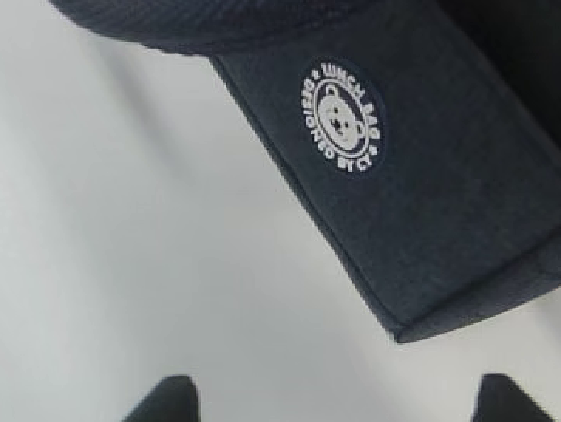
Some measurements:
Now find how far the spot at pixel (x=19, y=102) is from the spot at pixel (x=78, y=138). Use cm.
2.5 cm

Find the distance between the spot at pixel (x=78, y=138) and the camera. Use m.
0.281 m

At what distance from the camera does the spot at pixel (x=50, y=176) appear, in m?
0.275 m

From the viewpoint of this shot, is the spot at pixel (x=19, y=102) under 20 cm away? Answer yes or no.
no

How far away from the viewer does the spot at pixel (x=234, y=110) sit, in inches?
11.5 in

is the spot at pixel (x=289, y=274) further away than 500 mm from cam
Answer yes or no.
no

